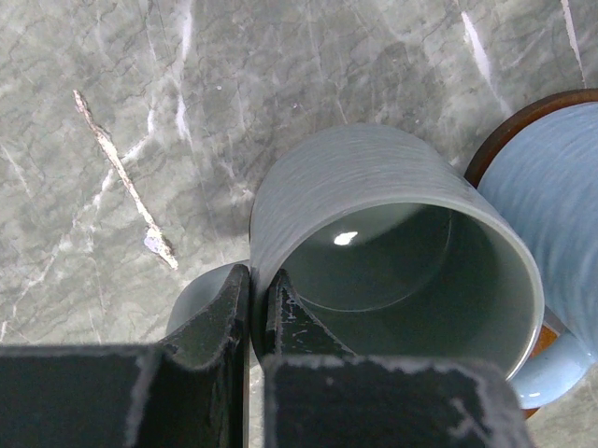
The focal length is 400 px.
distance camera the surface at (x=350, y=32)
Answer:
18.6 centimeters.
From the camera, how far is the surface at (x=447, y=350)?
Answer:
15.6 centimeters.
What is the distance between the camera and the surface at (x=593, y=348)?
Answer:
13.4 centimeters.
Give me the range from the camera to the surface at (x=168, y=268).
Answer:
22.8 centimeters.
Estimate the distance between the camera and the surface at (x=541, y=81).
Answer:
19.3 centimeters.
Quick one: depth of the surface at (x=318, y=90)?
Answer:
19.4 centimeters.
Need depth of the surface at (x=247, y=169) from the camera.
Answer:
20.8 centimeters.
